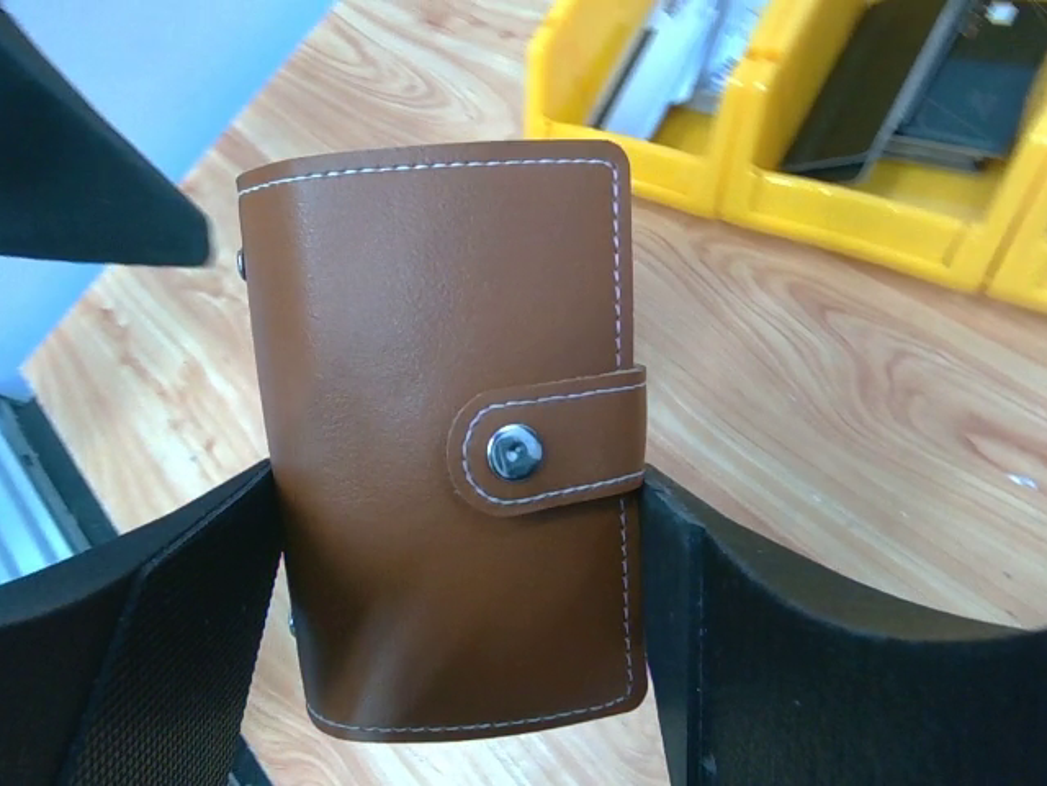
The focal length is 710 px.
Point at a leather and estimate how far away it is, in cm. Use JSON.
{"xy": [440, 254], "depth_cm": 11.7}
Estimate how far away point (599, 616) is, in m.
0.13
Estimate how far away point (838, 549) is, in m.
0.31
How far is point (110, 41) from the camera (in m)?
0.51
